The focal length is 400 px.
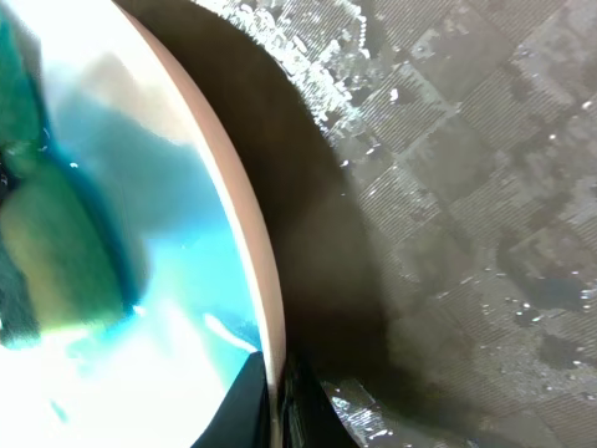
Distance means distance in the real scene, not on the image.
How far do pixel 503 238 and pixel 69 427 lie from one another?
0.158 meters

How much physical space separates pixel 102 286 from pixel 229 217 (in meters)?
0.055

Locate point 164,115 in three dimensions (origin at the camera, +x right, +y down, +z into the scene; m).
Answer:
(-0.032, -0.026, 0.094)

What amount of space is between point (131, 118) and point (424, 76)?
70 mm

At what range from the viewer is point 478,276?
3.05 inches

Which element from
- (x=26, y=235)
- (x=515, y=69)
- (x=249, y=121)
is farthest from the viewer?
(x=26, y=235)

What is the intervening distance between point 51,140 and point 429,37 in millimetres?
106

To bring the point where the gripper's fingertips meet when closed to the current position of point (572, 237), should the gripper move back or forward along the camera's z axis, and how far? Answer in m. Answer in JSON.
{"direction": "back", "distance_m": 0.026}

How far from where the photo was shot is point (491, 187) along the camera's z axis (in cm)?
7.3

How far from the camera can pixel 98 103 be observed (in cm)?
10.3

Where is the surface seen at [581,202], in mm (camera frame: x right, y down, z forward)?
(46, -4, 68)

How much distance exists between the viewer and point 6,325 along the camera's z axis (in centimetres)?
11.5

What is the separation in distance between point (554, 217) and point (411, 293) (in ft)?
0.095

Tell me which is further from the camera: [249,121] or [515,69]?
[249,121]

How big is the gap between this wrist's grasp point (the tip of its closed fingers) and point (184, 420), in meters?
0.040

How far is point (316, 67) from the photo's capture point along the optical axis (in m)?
0.083

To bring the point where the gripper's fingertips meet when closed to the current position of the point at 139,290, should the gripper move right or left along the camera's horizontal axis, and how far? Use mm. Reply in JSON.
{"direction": "left", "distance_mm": 40}

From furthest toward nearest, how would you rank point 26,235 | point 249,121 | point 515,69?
point 26,235, point 249,121, point 515,69

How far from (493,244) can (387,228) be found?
0.064 ft

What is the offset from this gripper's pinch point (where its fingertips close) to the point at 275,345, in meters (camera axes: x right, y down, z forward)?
(0.001, -0.009, -0.010)

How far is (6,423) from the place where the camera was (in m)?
0.166

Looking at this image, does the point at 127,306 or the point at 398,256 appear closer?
the point at 398,256

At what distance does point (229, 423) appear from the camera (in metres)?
0.061

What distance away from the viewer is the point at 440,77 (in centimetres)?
7.3

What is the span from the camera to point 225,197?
85 millimetres

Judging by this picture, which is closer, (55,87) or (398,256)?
(398,256)

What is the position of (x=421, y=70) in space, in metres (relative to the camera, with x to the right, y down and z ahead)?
(0.022, -0.028, 0.074)
